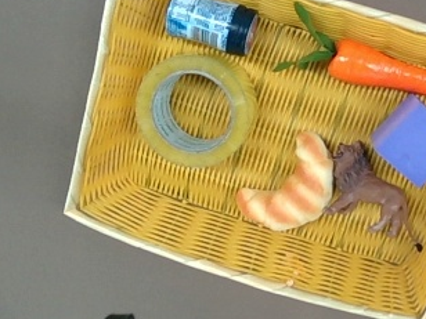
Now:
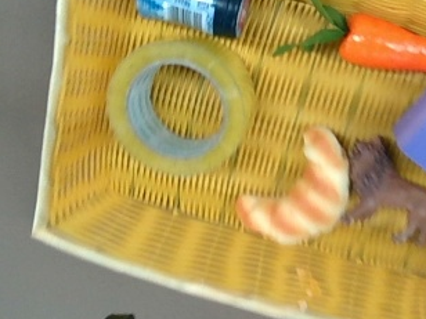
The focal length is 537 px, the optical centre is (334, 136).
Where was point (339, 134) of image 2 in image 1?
[326, 139]
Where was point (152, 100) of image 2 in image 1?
[171, 104]
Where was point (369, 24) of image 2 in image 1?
[353, 48]
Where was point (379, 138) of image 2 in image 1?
[359, 143]
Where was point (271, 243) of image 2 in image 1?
[265, 230]
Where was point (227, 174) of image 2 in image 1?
[230, 170]
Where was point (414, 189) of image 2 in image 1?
[387, 187]
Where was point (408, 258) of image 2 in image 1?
[381, 247]
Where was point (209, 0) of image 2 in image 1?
[224, 23]
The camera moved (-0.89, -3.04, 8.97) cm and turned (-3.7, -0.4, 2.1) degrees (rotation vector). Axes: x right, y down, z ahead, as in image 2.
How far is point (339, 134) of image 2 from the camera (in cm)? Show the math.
In image 1: (326, 139)
Lens distortion: small
With the camera's turn undone = (326, 139) rotated by (3.7, 0.4, -2.1) degrees = (329, 105)
Shift in y = 105 - 134 = -29 px
Pixels from centre = 105 - 136 = -31 px
Depth = (focal length × move down - pixels from centre × move ahead) / shift = (537 × (-3.04) - (-31) × 8.97) / (-29) = (-1632.48 - (-278.07)) / (-29) = -1354.41 / (-29) = 46.7 cm
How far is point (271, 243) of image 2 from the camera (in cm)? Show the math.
In image 1: (265, 230)
Lens distortion: small
With the camera's turn undone = (265, 230) rotated by (3.7, 0.4, -2.1) degrees = (272, 197)
Shift in y = 197 - 243 = -46 px
Pixels from centre = 197 - 136 = 61 px
Depth = (focal length × move down - pixels from centre × move ahead) / shift = (537 × (-3.04) - 61 × 8.97) / (-46) = (-1632.48 - 547.17) / (-46) = -2179.65 / (-46) = 47.4 cm
